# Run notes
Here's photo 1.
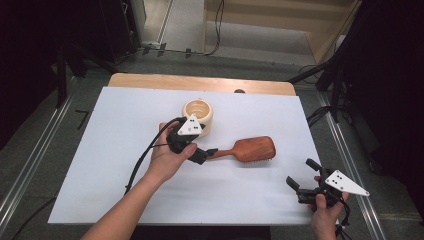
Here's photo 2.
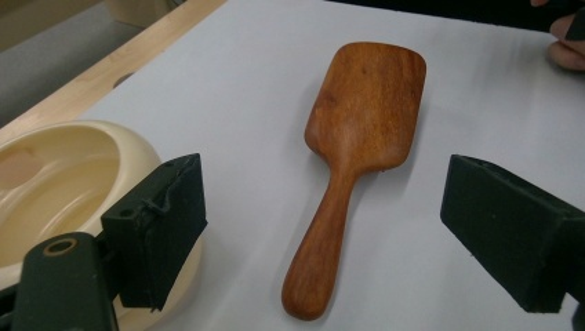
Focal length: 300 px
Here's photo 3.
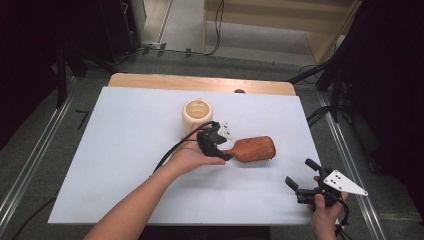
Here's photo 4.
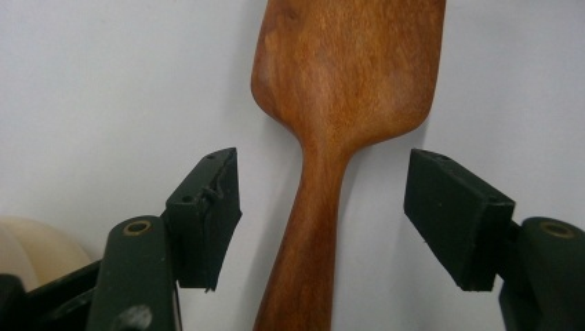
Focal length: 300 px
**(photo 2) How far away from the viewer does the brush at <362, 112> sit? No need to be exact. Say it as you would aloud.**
nine inches

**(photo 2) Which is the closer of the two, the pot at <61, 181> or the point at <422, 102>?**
the pot at <61, 181>

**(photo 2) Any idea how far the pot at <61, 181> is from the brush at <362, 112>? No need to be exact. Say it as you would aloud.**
eight inches

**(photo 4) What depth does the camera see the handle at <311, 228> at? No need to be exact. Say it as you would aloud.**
five inches

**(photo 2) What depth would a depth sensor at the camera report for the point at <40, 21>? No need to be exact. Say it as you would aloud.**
forty-five inches

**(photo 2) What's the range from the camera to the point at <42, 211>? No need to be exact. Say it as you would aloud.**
seven inches

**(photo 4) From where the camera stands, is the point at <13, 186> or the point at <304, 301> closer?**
the point at <304, 301>

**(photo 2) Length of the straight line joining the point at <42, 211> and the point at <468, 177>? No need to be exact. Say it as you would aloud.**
nine inches

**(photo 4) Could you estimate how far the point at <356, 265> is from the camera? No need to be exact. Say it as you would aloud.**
five inches

